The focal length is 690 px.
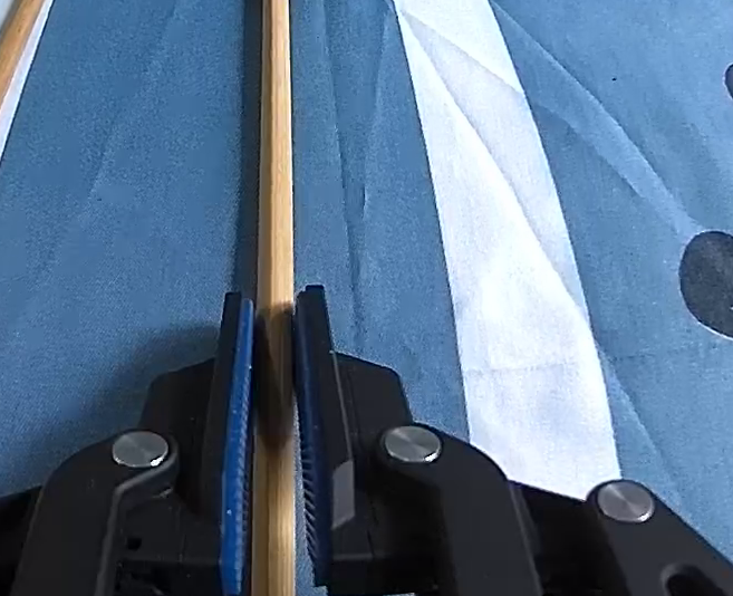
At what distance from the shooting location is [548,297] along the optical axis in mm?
140

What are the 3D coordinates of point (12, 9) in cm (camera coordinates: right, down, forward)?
(-10.8, -8.5, 17.7)

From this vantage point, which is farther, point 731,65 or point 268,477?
point 731,65

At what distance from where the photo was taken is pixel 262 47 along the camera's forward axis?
0.552ft

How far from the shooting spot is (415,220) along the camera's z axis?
148mm

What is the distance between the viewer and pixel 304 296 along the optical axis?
0.398ft

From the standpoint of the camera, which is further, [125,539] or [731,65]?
[731,65]

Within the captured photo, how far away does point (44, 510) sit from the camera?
0.228ft

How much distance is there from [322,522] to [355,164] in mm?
94

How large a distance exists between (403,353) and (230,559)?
6.6 centimetres

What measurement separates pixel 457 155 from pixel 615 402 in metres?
0.067

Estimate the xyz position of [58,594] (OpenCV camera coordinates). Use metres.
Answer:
(-0.029, 0.031, 0.060)

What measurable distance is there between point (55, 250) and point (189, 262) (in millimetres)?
31

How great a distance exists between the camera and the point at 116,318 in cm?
13.3

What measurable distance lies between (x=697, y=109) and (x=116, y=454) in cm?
16.3

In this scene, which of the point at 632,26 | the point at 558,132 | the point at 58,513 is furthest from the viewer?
the point at 632,26

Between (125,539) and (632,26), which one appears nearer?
(125,539)

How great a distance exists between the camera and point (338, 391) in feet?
0.320

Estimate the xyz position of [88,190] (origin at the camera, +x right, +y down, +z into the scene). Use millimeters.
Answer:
(-63, -23, 147)

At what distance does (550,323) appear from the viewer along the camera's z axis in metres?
0.137

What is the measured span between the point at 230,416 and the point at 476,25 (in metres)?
0.135

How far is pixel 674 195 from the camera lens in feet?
0.502

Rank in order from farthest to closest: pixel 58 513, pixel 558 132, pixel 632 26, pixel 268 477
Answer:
1. pixel 632 26
2. pixel 558 132
3. pixel 268 477
4. pixel 58 513
